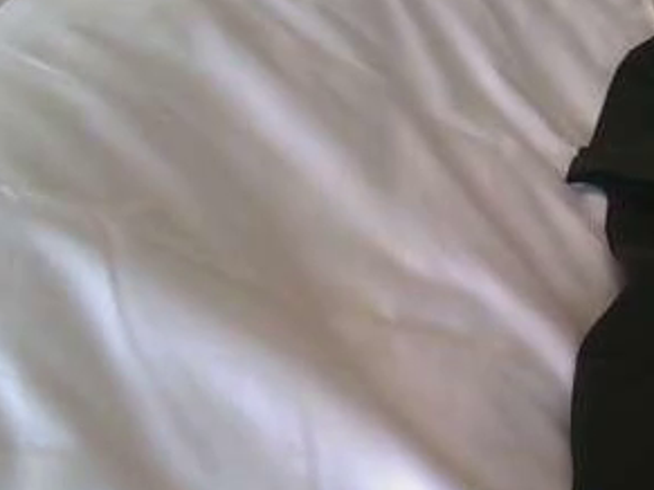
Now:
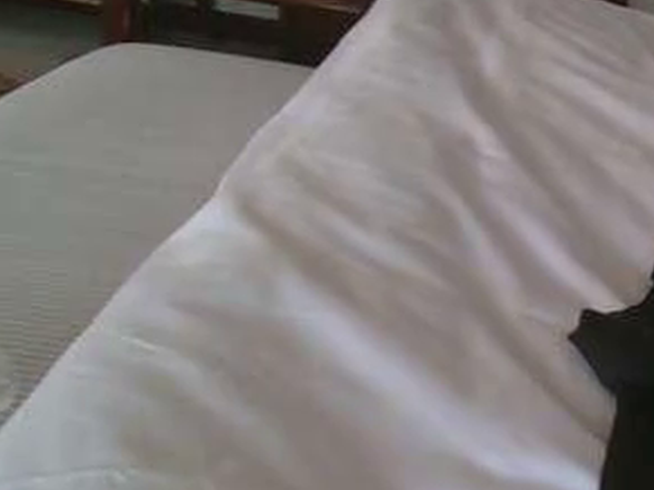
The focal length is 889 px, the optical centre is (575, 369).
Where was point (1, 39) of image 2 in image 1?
out of view
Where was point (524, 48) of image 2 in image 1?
out of view
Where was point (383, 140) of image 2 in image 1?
out of view
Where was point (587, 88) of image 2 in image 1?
out of view
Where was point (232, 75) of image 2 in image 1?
out of view
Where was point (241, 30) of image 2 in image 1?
out of view
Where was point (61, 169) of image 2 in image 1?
out of view
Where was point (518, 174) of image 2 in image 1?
out of view
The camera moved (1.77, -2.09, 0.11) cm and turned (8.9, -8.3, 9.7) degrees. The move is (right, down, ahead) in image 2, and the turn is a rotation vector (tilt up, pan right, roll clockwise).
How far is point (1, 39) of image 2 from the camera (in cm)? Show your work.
Same point in image 1: out of view, so can't triangulate
Depth by eye ≈ 284.7 cm
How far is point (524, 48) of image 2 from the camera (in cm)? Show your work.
Same point in image 1: out of view, so can't triangulate
Depth by eye ≈ 110.8 cm
